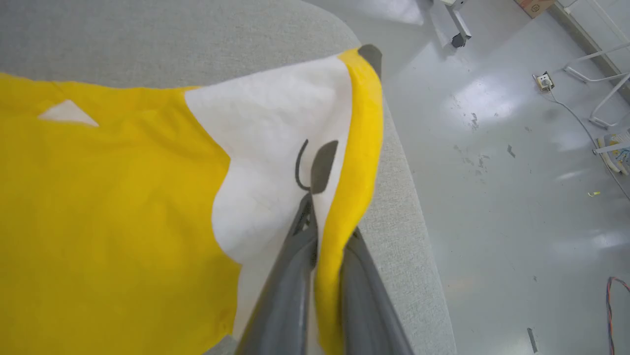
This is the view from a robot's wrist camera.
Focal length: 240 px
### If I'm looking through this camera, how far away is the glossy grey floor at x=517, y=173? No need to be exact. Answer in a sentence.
In camera coordinates, the glossy grey floor at x=517, y=173 has a depth of 39 inches.

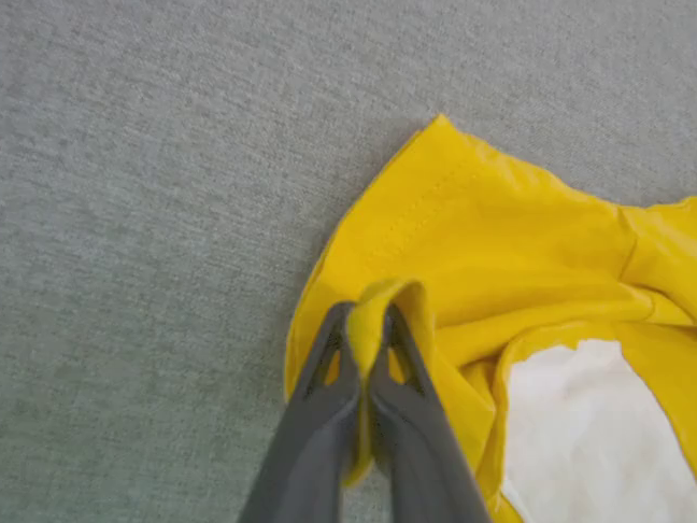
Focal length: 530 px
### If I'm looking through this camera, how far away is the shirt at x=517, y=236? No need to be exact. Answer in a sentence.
In camera coordinates, the shirt at x=517, y=236 has a depth of 6 inches.

